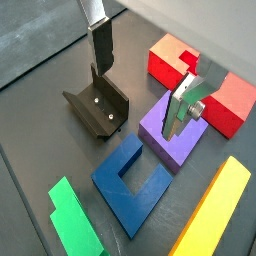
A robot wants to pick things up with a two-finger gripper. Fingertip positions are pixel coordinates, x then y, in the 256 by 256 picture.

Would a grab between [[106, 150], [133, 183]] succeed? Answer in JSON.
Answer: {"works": true}

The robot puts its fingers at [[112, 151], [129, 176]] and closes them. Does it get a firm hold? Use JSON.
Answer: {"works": true}

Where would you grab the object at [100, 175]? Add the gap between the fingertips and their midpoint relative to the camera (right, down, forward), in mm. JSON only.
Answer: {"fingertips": [[105, 215], [129, 184]], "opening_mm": 58, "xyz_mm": [-12, 93, 269]}

